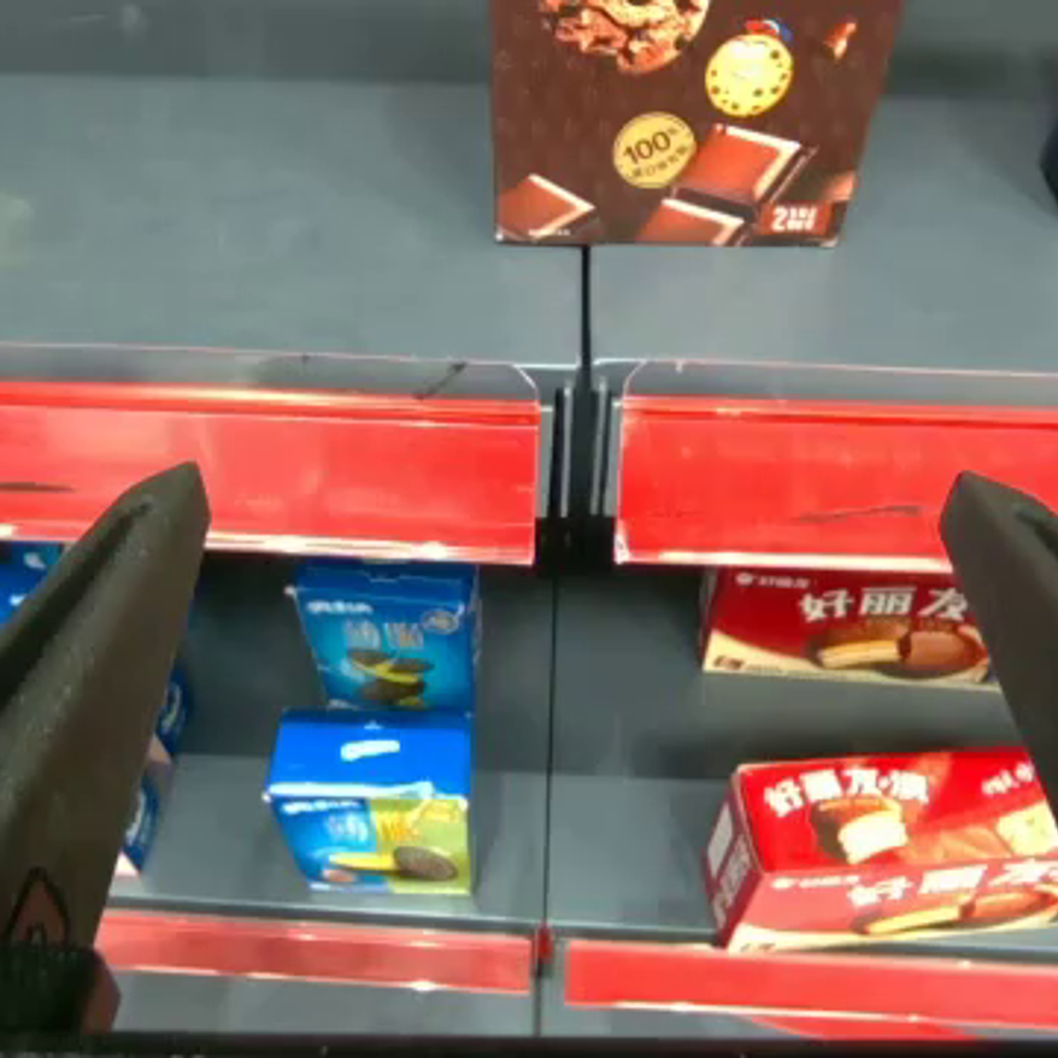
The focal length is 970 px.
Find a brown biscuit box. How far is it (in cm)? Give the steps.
Pixel: (606, 69)
Edge pixels: (495, 123), (865, 123)
Size in the image = 865 − 495 = 370 px
Physical size ≈ 7.8 cm
Depth = focal length × physical size ÷ size in the image = 970 × 7.8 ÷ 370 = 20.4 cm
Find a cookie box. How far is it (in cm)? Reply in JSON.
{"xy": [900, 847], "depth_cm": 38.2}
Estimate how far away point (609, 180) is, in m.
0.215
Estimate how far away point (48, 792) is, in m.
0.079
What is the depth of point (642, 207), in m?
0.219
